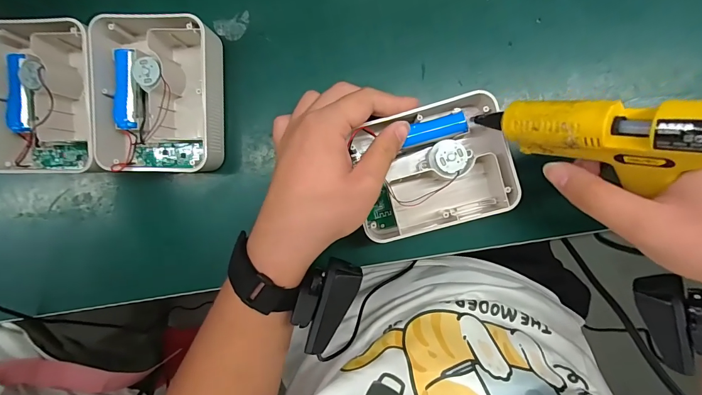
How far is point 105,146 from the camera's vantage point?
0.999 ft

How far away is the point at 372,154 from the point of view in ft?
0.88

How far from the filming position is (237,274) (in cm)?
25.2

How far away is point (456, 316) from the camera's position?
34.9 centimetres

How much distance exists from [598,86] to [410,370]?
299mm

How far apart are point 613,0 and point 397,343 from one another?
1.184ft

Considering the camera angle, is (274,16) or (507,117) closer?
(507,117)

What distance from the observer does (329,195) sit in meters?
0.24

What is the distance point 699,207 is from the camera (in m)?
0.20

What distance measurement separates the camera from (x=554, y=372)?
32.7 centimetres

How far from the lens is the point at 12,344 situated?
470 millimetres

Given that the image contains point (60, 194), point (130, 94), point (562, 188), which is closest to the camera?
point (562, 188)

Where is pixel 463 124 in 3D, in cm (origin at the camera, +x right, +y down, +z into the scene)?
(9.3, -6.1, 29.7)

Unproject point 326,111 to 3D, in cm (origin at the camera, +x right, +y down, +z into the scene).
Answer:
(-1.8, -6.1, 25.2)

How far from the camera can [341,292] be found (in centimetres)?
26.7

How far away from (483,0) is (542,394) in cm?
34.6

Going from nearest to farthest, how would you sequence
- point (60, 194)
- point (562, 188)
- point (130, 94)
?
point (562, 188), point (130, 94), point (60, 194)

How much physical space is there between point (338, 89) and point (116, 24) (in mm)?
195

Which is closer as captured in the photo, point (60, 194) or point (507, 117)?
point (507, 117)

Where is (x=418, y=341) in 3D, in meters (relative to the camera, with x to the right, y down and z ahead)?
(0.062, 0.132, 0.328)

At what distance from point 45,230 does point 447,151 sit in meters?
0.39

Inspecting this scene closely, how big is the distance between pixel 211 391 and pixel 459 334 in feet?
0.73
